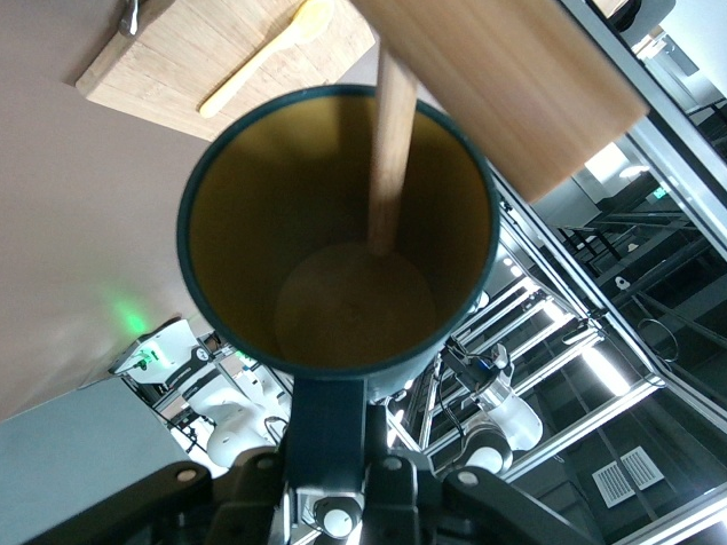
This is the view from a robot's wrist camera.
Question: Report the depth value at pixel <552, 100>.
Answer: Approx. 6.8 centimeters

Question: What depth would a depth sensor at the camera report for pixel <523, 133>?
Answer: Approx. 7.1 centimeters

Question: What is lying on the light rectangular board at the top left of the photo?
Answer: A spoon-shaped utensil

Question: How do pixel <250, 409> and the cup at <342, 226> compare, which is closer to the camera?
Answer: The cup at <342, 226>

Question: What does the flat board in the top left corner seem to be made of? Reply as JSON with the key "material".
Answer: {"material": "wood"}

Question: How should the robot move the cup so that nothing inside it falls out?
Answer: Keep it upright and move slowly

